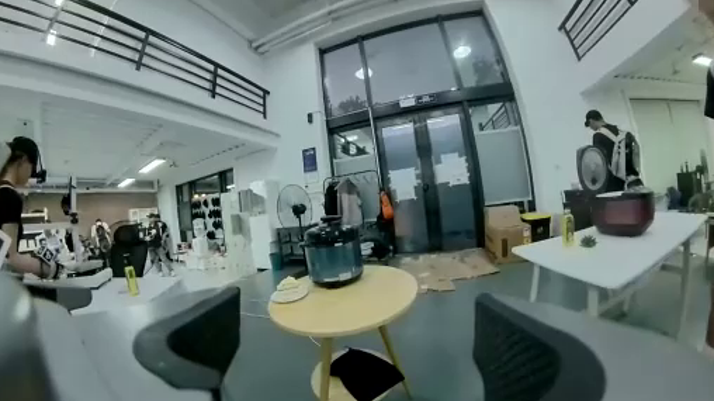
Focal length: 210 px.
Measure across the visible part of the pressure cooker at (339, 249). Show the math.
True size: about 24.0 cm
Endpoints: (305, 254), (360, 247)
Size in the image = sqrt((360 - 305)^2 + (254 - 247)^2) = 55 px
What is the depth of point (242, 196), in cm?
383.4
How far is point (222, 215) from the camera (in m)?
4.077
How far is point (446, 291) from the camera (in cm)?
201.2
